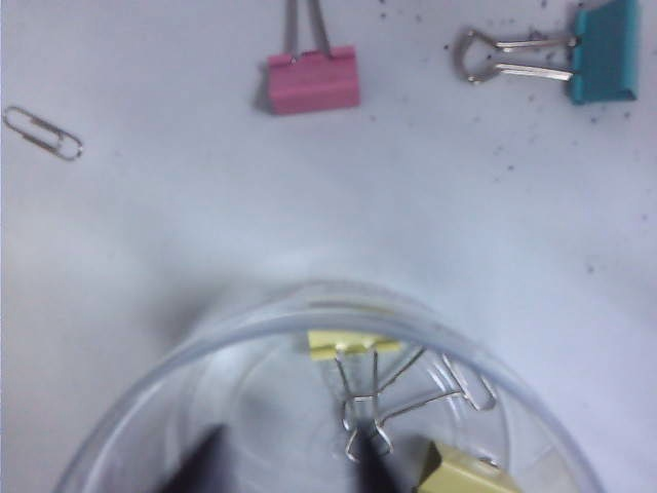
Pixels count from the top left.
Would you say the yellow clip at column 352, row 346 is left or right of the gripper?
Right.
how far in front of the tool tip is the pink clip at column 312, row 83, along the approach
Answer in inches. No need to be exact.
Approx. 3 inches.
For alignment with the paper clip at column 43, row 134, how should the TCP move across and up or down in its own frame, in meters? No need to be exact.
Left: 0.08 meters, up: 0.04 meters.
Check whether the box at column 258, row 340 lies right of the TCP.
No.
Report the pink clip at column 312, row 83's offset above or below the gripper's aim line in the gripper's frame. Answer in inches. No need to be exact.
Up: 2 inches.
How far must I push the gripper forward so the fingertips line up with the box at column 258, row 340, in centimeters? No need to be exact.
Approx. 4 centimeters.
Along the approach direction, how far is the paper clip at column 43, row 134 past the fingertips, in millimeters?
Approx. 77 millimeters.
